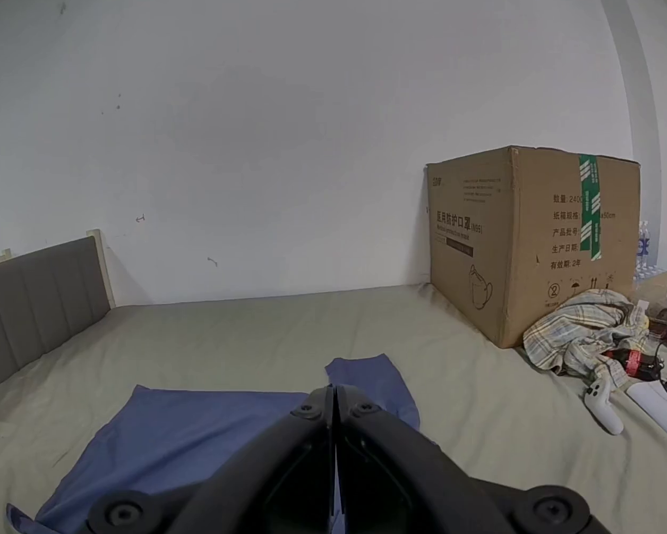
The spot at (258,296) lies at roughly 1269 mm from the camera.
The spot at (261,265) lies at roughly 1225 mm from the camera.
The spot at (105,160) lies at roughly 1087 mm from the camera.
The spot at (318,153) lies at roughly 1125 mm from the camera.
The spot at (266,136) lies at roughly 1101 mm from the camera.
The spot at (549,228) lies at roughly 595 mm from the camera.
